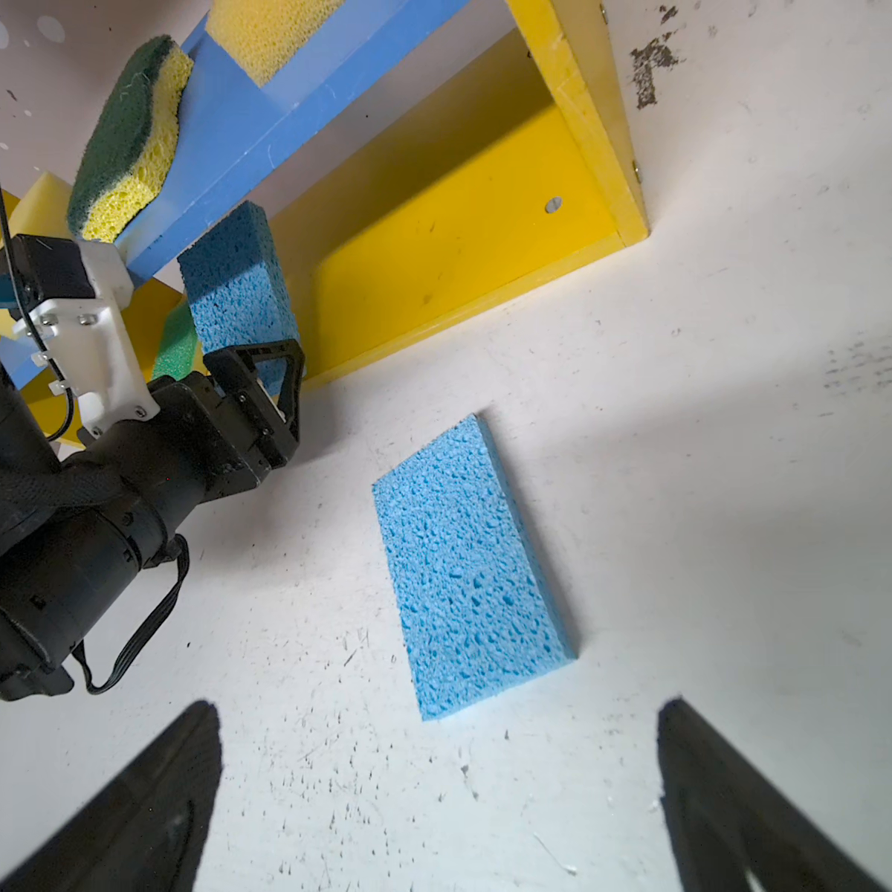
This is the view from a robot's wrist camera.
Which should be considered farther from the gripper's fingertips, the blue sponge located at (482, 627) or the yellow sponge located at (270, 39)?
The yellow sponge.
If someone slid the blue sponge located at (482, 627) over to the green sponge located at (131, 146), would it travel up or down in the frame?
Up.
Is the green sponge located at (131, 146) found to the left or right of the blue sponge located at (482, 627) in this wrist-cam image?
Left.
